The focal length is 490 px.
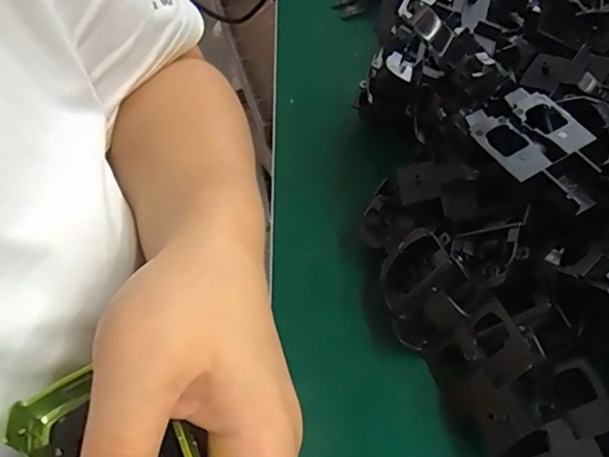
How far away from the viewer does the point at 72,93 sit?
0.797 feet

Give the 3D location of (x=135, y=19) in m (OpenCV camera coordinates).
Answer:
(-0.083, -0.105, 0.282)

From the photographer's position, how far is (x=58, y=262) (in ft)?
0.67

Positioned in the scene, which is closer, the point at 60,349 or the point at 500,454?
the point at 500,454

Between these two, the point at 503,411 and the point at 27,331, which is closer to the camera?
the point at 503,411

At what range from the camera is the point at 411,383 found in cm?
21.2

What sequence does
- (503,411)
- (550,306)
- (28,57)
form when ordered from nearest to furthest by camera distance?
(503,411)
(550,306)
(28,57)

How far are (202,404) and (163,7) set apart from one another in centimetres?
22.9

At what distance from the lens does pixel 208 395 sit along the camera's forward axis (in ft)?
0.51

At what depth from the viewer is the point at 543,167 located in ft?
0.64

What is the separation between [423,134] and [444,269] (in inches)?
3.30

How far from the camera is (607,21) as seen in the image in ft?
0.84

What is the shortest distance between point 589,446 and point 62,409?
191mm

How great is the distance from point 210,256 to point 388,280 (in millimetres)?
89

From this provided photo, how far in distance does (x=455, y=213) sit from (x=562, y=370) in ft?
0.29

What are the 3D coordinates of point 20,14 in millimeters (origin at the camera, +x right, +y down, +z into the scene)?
(-106, -81, 220)

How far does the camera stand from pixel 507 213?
22.3 cm

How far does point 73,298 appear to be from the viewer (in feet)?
0.68

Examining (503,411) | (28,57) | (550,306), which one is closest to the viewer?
(503,411)

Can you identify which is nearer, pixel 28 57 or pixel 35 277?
pixel 35 277

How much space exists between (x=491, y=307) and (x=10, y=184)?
19.0cm

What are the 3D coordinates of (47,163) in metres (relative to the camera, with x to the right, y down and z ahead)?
(-0.098, -0.024, 0.216)

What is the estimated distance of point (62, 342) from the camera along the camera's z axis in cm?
20.3
